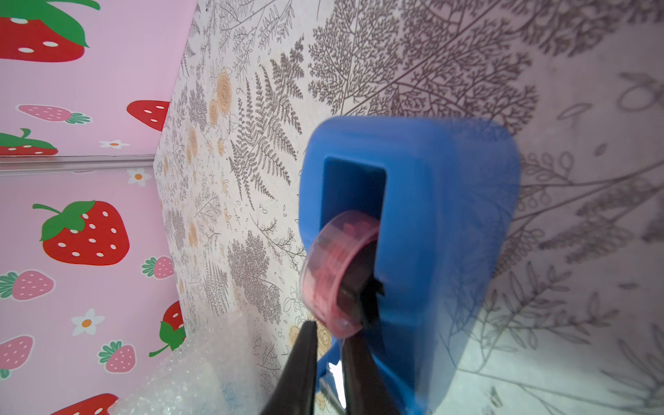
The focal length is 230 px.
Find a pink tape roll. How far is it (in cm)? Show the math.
Position in the image: (334, 273)
Endpoints: (302, 268), (369, 277)
Size in pixels = √((369 − 302)² + (277 − 268)²) = 68 px
Real size ≈ 2.1 cm
Depth = focal length × real size ÷ size in pixels = 230 × 2.1 ÷ 68 = 7.1 cm
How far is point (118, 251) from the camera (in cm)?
69.2
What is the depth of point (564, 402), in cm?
7.6
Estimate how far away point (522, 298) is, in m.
0.080
